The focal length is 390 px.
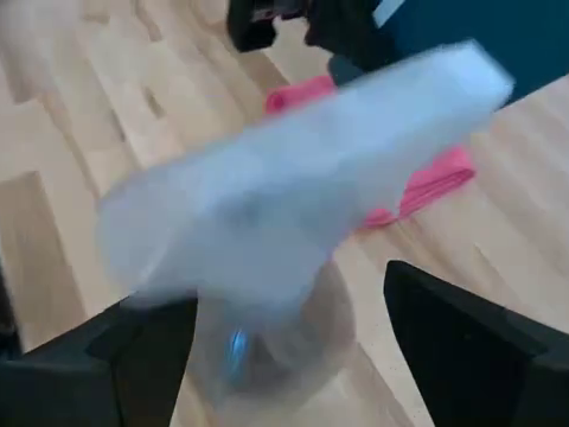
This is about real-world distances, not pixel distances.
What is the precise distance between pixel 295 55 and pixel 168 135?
174 millimetres

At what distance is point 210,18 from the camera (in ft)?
1.507

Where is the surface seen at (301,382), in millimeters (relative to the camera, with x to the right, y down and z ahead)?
(12, 122, 279)

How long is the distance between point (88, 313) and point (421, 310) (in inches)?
10.97

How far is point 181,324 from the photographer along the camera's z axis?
3.43 inches

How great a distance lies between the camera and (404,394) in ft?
0.917

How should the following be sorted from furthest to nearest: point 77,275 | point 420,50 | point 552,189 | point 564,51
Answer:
1. point 552,189
2. point 77,275
3. point 420,50
4. point 564,51

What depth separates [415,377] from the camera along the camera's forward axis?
93 mm

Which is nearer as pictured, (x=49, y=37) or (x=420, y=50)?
(x=420, y=50)

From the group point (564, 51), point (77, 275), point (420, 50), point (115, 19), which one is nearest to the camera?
point (564, 51)

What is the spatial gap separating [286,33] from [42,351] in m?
0.460

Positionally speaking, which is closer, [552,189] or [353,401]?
[353,401]

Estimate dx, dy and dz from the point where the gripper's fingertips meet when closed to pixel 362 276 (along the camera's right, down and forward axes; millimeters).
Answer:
(59, 33, 210)

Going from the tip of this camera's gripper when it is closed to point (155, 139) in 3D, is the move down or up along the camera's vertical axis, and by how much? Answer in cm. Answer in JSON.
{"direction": "up", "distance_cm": 9.2}

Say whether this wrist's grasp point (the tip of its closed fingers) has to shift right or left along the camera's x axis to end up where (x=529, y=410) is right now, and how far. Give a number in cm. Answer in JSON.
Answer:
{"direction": "right", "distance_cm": 3.4}

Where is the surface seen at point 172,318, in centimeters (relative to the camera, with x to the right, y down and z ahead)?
(-2.4, 2.2, 8.0)

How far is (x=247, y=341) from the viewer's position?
289 mm

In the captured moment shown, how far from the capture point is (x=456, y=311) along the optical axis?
0.254ft

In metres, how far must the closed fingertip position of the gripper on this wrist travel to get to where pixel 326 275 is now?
0.213

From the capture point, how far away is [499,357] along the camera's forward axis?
0.066 meters

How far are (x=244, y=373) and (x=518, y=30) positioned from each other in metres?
0.264

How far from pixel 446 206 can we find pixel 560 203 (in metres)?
0.105

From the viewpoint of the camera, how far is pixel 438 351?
84 millimetres

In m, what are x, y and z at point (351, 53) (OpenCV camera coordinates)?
(0.048, -0.116, 0.283)

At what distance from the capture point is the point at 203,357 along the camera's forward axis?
11.08 inches

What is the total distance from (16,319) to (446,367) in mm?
320

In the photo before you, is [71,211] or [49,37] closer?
[71,211]
